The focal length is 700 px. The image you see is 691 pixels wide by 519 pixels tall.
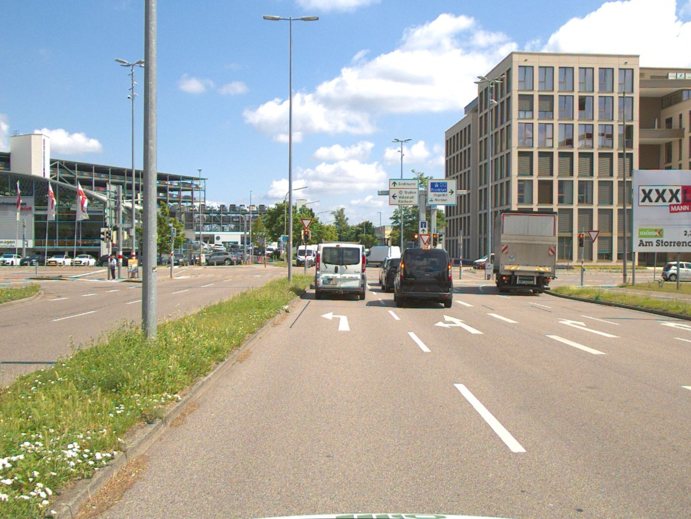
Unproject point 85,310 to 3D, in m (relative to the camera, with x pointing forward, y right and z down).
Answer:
(20.97, -7.77, 1.46)

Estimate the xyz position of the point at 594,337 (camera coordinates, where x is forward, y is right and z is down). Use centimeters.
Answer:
(1423, 510, 153)

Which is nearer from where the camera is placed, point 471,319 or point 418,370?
point 418,370

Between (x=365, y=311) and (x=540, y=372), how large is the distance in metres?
11.0

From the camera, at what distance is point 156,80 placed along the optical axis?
30.0ft

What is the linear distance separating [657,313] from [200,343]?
55.1ft

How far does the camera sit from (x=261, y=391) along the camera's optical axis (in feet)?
25.8

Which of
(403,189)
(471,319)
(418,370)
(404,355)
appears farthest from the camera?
(403,189)

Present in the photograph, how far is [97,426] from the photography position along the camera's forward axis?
5.31m

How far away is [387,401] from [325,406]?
79cm

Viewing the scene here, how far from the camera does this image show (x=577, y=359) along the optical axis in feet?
36.3

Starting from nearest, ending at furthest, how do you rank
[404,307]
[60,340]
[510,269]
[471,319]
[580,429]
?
1. [580,429]
2. [60,340]
3. [471,319]
4. [404,307]
5. [510,269]

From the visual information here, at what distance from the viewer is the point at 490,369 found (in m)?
9.75

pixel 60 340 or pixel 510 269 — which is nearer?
pixel 60 340

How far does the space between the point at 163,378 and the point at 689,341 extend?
11.1 meters

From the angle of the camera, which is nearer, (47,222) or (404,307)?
(404,307)

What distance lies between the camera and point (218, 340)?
9.85m

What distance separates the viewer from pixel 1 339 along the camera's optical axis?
44.2 feet

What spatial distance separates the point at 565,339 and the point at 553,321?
176 inches

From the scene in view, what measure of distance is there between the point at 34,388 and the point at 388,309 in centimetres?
1517

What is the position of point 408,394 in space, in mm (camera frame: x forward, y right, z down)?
(7867, 716, 1445)

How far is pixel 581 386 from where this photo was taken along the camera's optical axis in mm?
8459

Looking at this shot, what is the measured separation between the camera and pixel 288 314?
1856cm
